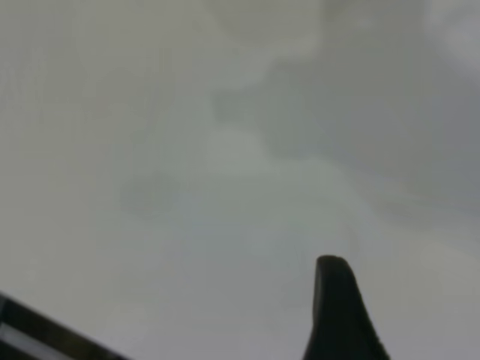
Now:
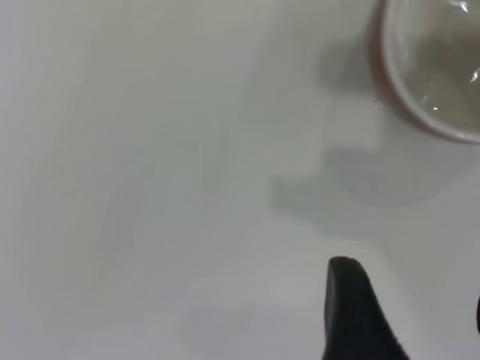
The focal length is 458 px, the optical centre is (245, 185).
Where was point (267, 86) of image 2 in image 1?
out of view
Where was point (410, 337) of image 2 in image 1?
out of view
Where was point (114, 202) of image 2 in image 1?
out of view
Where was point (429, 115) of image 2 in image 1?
out of view
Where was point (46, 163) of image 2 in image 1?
out of view
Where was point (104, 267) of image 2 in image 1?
out of view
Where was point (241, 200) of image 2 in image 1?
out of view
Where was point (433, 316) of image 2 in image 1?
out of view
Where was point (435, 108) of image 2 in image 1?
out of view
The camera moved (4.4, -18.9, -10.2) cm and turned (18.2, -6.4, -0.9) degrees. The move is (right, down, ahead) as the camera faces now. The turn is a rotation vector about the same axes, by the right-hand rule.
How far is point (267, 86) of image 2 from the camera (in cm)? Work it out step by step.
In image 1: out of view, so can't triangulate
Estimated depth: about 28.0 cm
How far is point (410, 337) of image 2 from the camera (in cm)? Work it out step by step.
In image 1: out of view, so can't triangulate
Estimated depth: about 29.3 cm
